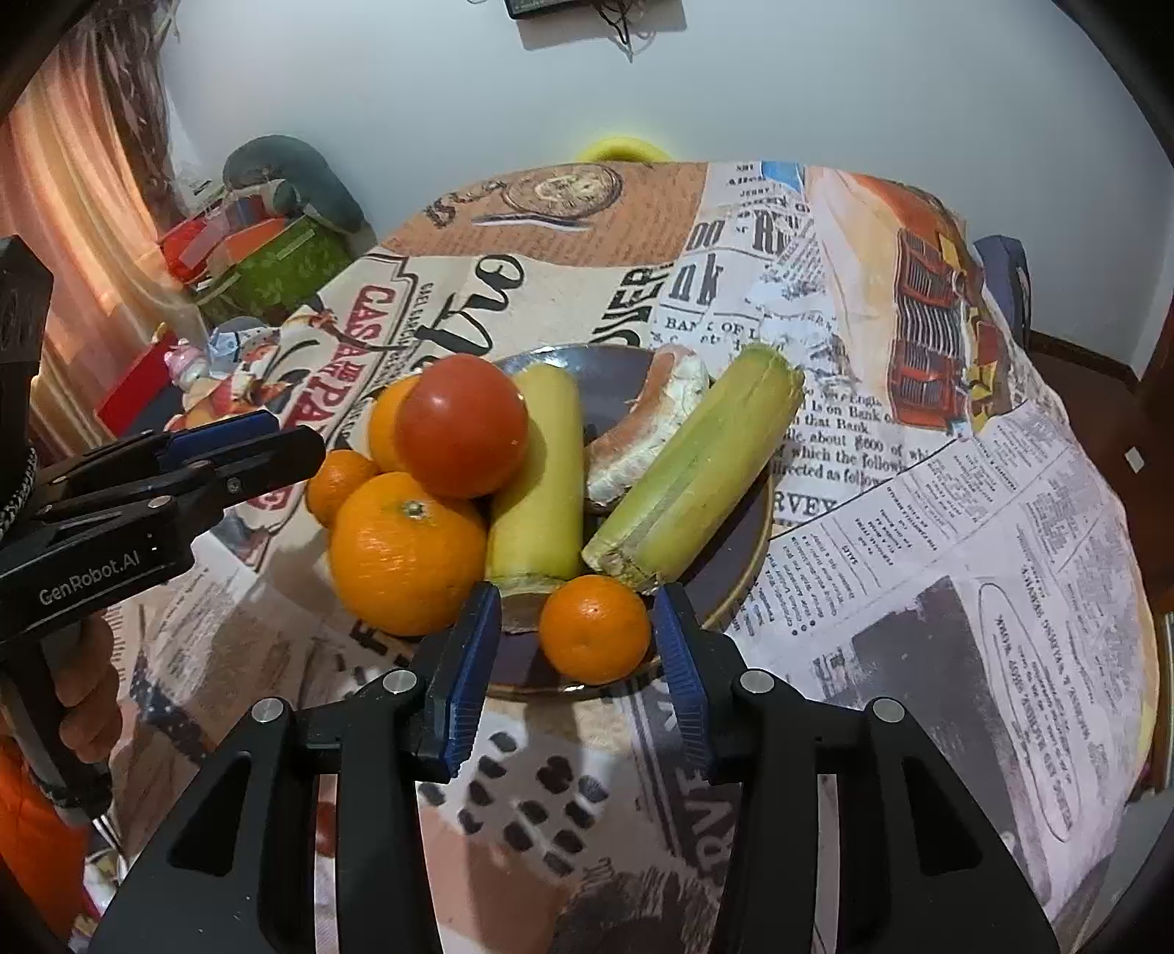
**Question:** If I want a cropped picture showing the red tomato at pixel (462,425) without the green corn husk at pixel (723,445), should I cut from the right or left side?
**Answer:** right

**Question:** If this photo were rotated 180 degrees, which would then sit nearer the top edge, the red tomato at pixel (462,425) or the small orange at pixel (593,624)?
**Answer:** the small orange

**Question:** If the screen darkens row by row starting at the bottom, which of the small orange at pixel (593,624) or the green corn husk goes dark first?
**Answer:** the small orange

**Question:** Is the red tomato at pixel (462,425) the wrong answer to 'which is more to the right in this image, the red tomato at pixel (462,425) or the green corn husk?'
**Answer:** yes

